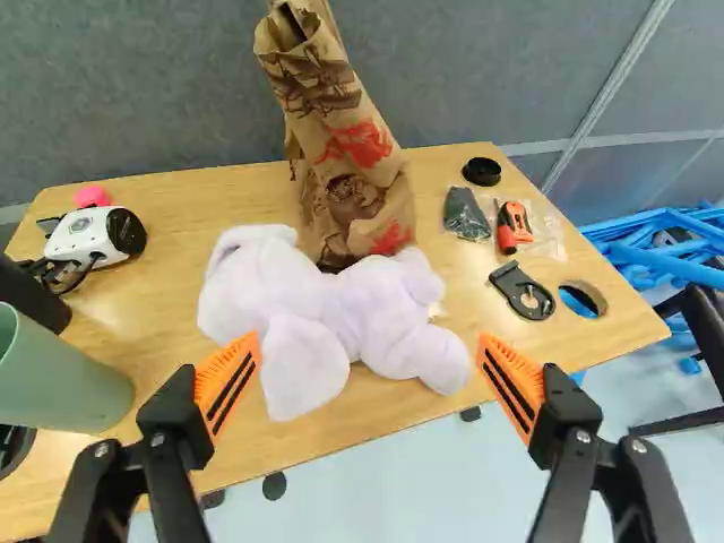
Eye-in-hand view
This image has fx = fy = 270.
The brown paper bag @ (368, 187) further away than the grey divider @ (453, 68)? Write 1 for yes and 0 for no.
0

